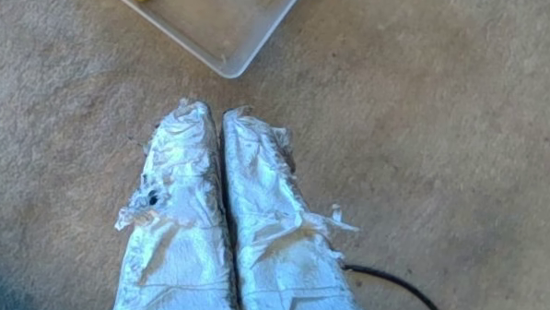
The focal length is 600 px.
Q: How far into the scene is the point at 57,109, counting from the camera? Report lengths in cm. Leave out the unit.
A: 49.2
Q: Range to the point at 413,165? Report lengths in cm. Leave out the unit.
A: 54.7
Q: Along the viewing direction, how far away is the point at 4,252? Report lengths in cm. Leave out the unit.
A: 50.0
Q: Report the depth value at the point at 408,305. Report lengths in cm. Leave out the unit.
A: 56.5
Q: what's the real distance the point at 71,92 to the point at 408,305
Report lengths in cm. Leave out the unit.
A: 35.8
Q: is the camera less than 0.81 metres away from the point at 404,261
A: Yes.
